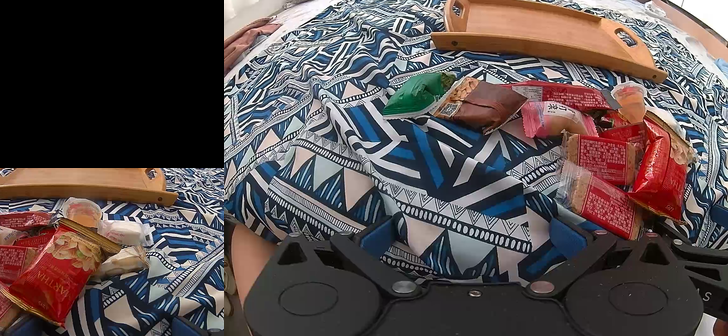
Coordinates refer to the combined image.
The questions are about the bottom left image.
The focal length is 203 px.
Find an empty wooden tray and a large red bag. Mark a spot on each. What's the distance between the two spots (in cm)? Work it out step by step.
Empty wooden tray: pixel (75, 175), depth ≈ 40.2 cm
Large red bag: pixel (56, 275), depth ≈ 14.2 cm
Gap in the image plane ≈ 21.0 cm
Depth gap = 40.2 - 14.2 = 26.0 cm
Distance = sqrt(gap in the image plane^2 + depth gap^2) = sqrt(21.0^2 + 26.0^2) = 33.4 cm
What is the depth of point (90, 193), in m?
0.32
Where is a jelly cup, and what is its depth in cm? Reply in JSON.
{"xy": [83, 212], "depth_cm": 22.4}
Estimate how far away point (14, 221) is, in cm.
22.3
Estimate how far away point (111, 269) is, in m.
0.18
